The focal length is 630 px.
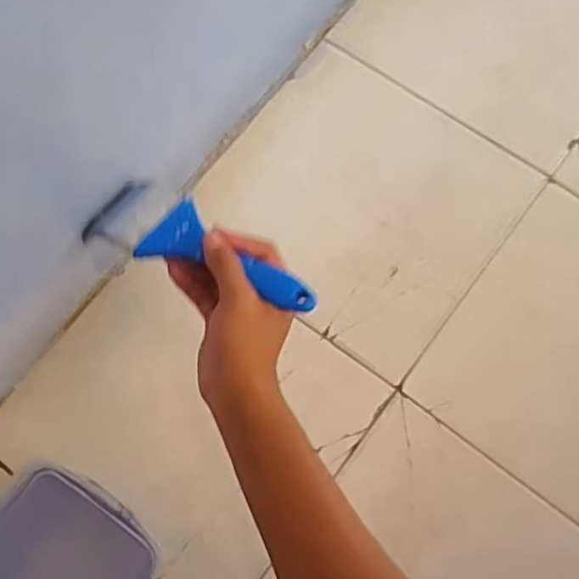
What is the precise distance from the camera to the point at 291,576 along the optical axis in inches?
17.07

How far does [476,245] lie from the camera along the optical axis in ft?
2.375

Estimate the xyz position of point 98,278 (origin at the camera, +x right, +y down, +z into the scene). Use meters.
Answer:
(-0.199, -0.011, 0.631)

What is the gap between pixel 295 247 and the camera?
70.5cm

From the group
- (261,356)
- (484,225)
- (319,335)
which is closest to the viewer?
(261,356)

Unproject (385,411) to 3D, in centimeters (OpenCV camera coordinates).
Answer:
(9.0, 12.2, 63.8)

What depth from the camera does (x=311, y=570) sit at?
1.401ft

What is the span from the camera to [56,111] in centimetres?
39.6

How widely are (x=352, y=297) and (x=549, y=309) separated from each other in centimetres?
19.2

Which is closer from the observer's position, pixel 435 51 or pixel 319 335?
pixel 319 335

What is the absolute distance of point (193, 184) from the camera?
70.2 cm

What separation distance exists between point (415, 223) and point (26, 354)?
1.428ft

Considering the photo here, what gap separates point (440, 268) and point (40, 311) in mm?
418

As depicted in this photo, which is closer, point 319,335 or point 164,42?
point 164,42

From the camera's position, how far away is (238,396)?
0.462 meters

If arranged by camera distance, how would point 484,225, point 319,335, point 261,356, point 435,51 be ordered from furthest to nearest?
1. point 435,51
2. point 484,225
3. point 319,335
4. point 261,356

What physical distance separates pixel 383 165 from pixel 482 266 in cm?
15.4

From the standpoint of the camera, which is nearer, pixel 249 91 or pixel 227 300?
pixel 227 300

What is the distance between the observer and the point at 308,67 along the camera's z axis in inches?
30.58

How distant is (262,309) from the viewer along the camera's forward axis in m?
0.467

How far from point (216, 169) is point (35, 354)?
0.287 m

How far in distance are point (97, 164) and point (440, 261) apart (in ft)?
1.272

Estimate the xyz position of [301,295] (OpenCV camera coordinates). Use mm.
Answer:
(6, 6, 480)
